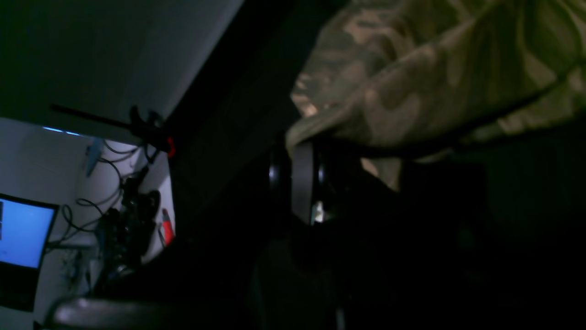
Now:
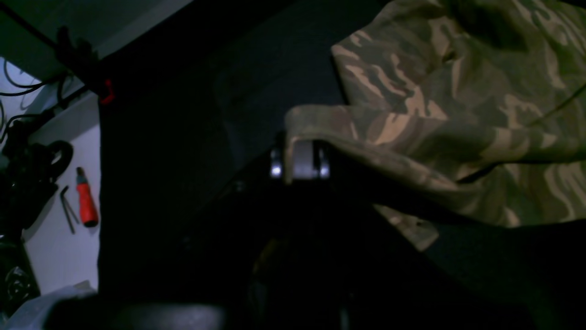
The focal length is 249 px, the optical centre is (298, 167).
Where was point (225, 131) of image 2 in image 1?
[235, 169]
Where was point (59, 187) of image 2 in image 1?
[156, 223]
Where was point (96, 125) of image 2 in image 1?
[168, 175]
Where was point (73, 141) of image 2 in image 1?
[159, 188]
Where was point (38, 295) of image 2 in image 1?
hidden
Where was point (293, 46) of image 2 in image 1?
[272, 78]
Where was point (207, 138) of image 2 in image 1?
[225, 176]
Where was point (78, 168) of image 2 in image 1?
[163, 209]
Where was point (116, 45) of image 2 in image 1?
[171, 107]
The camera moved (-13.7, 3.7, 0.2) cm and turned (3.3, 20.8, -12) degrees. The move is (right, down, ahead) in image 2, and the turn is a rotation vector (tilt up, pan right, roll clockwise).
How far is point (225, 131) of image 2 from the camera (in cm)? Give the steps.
Match in image 1: (235, 169)
Lens distortion: small
Without the rotation = (235, 169) rotated by (-3.3, -20.8, 12) degrees = (124, 159)
Parallax in x = 124 - 225 = -101 px
Pixels from centre = 124 - 298 = -174 px
Depth = (focal length * move right - pixels from centre * move ahead) / parallax = (249 * (-13.7) - (-174) * 0.2) / (-101) = (-3411.3 - (-34.8)) / (-101) = -3376.5 / (-101) = 33.4 cm
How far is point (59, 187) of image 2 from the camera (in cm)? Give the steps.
Match in image 1: (156, 223)
Lens distortion: small
Without the rotation = (156, 223) rotated by (-3.3, -20.8, 12) degrees = (-23, 208)
Parallax in x = -23 - 59 = -82 px
Pixels from centre = -23 - 298 = -321 px
Depth = (focal length * move right - pixels from centre * move ahead) / parallax = (249 * (-13.7) - (-321) * 0.2) / (-82) = (-3411.3 - (-64.2)) / (-82) = -3347.1 / (-82) = 40.8 cm
